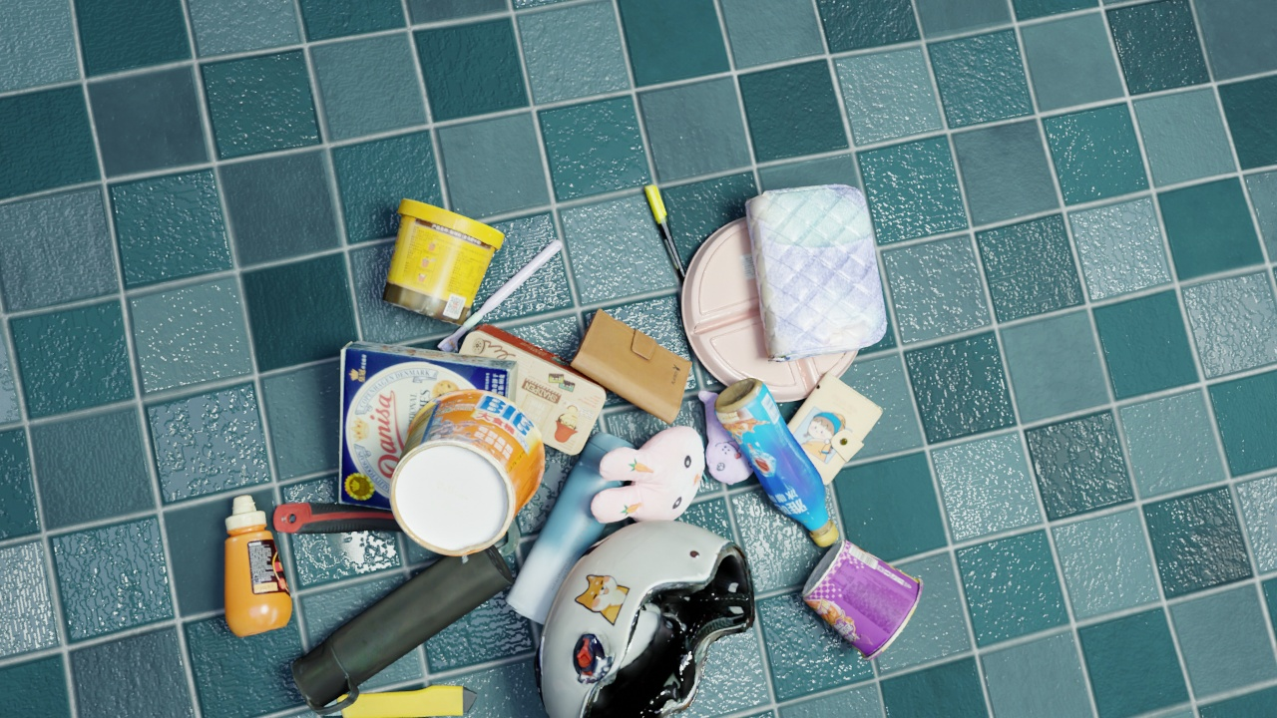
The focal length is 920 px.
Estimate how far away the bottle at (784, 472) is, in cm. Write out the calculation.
Opposite edges: (731, 385), (829, 546)
Physical size parallel to the image plane ≈ 21.4 cm
Apparent size = √((829 − 731)² + (546 − 385)²) = 188 px
Distance = focal length × physical size ÷ apparent size = 920 × 21.4 ÷ 188 = 104.7 cm
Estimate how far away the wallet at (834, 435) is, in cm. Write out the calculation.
Opposite edges: (879, 406), (822, 480)
Physical size parallel to the image plane ≈ 11.0 cm
Apparent size = √((879 − 822)² + (480 − 406)²) = 93 px
Distance = focal length × physical size ÷ apparent size = 920 × 11.0 ÷ 93 = 108.8 cm
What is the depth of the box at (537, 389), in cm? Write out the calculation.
Opposite edges: (464, 338), (593, 429)
Physical size parallel to the image plane ≈ 17.8 cm
Apparent size = √((593 − 464)² + (429 − 338)²) = 158 px
Distance = focal length × physical size ÷ apparent size = 920 × 17.8 ÷ 158 = 103.6 cm
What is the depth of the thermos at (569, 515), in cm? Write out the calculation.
Opposite edges: (619, 437), (526, 617)
Physical size parallel to the image plane ≈ 22.6 cm
Apparent size = √((619 − 526)² + (617 − 437)²) = 203 px
Distance = focal length × physical size ÷ apparent size = 920 × 22.6 ÷ 203 = 102.4 cm
